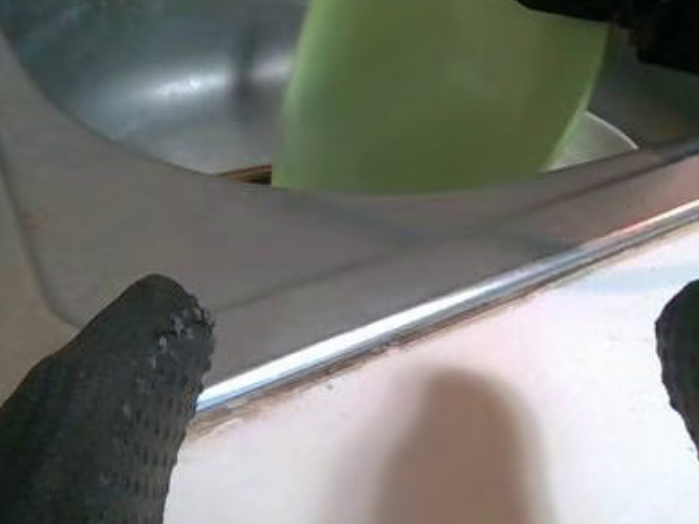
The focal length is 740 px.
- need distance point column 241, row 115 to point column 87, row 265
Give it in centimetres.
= 36.9
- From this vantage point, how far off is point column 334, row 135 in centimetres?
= 36.4
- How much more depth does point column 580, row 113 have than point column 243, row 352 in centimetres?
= 14.0
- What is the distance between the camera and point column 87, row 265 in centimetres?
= 15.1
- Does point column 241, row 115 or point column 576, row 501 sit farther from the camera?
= point column 241, row 115
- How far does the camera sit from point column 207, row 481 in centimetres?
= 12.0
